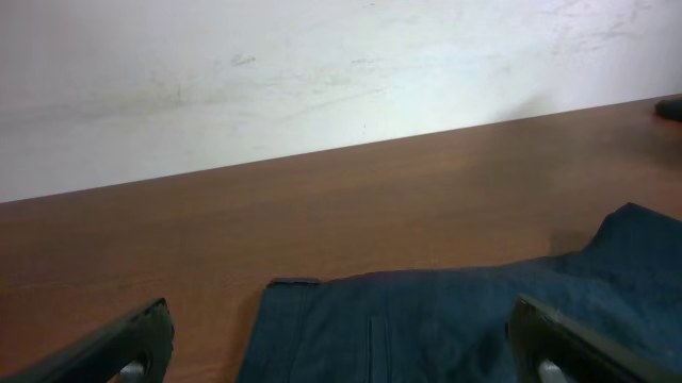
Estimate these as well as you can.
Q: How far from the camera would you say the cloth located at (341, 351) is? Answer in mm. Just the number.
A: 241
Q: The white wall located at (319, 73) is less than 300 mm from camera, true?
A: no
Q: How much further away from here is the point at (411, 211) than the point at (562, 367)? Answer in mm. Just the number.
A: 363
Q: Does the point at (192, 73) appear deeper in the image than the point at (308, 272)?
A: yes
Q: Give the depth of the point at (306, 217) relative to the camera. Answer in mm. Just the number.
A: 448
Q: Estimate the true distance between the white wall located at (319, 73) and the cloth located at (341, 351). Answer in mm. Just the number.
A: 456
